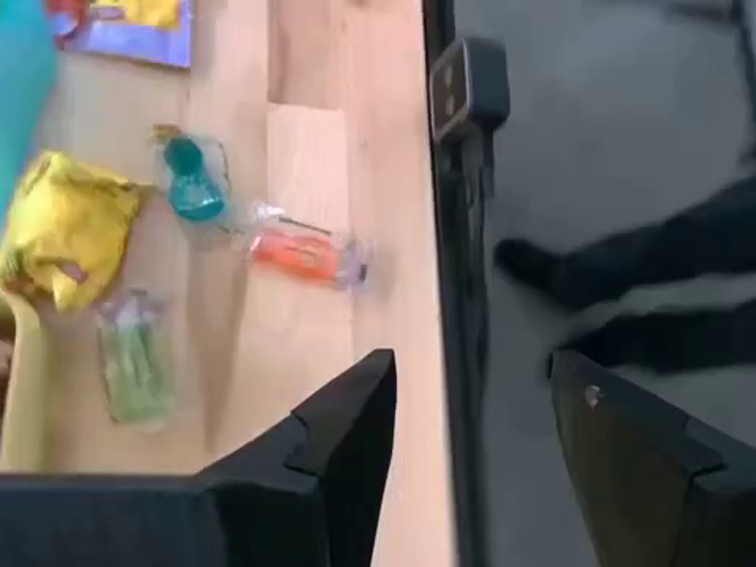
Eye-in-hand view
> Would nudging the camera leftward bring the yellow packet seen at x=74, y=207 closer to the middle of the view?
yes
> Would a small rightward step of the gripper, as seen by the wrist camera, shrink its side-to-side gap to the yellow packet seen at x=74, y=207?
no
